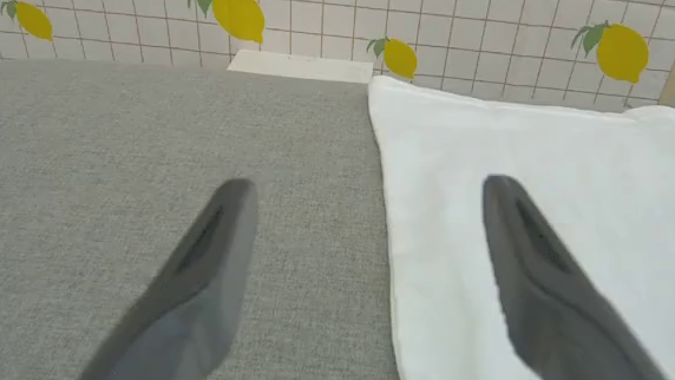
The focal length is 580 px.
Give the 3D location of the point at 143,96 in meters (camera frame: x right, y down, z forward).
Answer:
(-0.126, -0.061, 0.377)

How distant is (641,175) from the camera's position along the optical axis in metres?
0.319

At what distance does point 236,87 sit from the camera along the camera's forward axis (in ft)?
1.283

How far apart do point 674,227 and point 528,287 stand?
0.225 metres

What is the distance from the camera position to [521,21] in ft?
2.819

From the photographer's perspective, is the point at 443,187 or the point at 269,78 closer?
the point at 443,187

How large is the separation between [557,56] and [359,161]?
0.680 m

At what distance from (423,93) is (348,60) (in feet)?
1.839

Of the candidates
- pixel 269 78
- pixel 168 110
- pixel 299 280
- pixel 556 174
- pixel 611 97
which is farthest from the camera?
pixel 611 97

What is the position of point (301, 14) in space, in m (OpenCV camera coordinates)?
(-0.057, -0.273, 0.890)

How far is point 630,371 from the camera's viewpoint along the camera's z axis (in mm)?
79

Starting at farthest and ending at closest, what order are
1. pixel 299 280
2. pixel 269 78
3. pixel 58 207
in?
pixel 269 78
pixel 58 207
pixel 299 280

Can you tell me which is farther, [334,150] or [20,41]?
[20,41]

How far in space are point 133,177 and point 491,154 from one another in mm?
196

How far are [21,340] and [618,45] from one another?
0.886 meters

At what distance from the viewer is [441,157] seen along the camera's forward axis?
1.061 feet

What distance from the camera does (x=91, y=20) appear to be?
3.069ft

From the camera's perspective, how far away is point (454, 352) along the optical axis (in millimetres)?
222

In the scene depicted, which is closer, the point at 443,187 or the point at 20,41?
the point at 443,187

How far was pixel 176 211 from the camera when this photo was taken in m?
0.283

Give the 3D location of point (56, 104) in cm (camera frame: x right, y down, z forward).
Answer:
(-17.8, -5.4, 36.6)

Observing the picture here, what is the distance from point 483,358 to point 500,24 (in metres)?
0.742

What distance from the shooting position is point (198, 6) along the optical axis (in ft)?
2.956
